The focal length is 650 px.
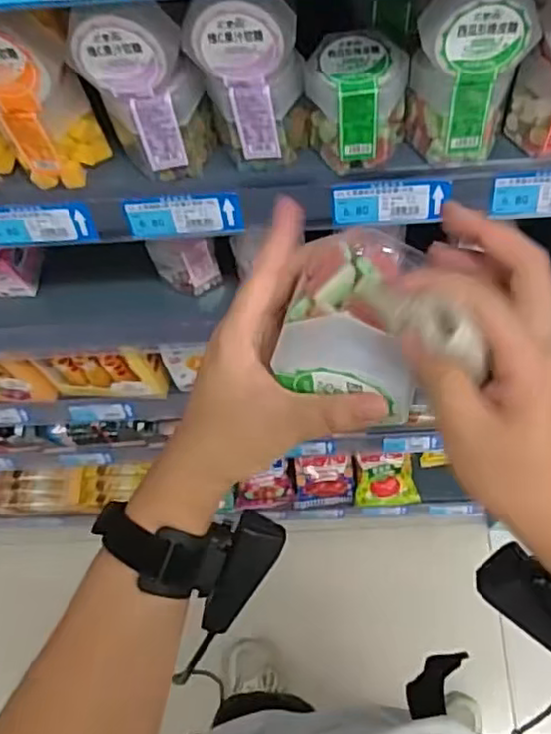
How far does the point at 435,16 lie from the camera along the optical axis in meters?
0.426

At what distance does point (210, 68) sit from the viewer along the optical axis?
469mm

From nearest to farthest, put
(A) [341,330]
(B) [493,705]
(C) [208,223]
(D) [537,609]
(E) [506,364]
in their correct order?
(E) [506,364], (A) [341,330], (D) [537,609], (C) [208,223], (B) [493,705]

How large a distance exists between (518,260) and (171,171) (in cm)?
34.1

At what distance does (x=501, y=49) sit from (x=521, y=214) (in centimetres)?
16.0

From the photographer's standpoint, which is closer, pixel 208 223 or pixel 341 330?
pixel 341 330

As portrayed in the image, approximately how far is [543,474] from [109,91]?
0.402 meters

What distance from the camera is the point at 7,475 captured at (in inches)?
57.78

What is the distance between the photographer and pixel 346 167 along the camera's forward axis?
1.793ft

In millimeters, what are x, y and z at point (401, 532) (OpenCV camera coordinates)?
(276, 359, 1408)

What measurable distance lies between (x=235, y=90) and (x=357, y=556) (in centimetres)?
116.0

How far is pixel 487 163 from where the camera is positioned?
0.537 meters

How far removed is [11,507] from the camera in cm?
148.9

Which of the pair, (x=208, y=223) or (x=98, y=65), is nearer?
(x=98, y=65)

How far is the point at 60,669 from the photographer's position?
0.356 meters

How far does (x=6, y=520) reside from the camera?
1.584 m

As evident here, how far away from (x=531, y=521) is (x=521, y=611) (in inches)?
3.35

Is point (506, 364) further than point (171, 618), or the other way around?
point (171, 618)

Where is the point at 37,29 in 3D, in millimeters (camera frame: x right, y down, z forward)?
(-164, -234, 463)

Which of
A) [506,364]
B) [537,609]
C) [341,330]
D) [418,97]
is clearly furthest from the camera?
[418,97]

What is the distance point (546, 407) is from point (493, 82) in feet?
0.922

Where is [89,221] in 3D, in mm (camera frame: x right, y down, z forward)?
(-162, -128, 589)

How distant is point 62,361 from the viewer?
93.8 cm
